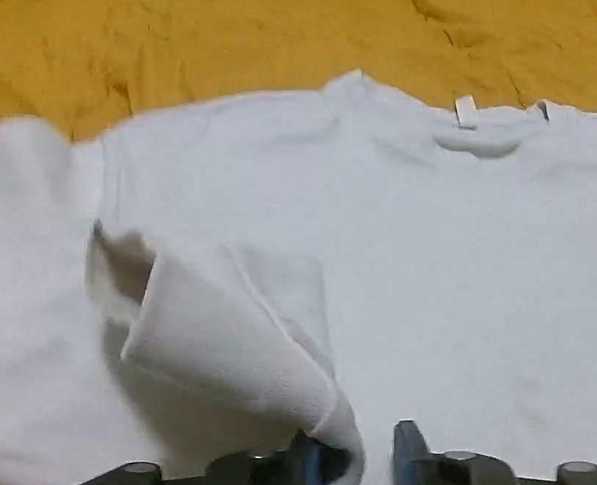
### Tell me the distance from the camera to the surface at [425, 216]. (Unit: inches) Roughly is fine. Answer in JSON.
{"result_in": 12}

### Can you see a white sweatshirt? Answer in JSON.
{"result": true}

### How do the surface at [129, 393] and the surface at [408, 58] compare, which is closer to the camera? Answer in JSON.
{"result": "surface at [129, 393]"}

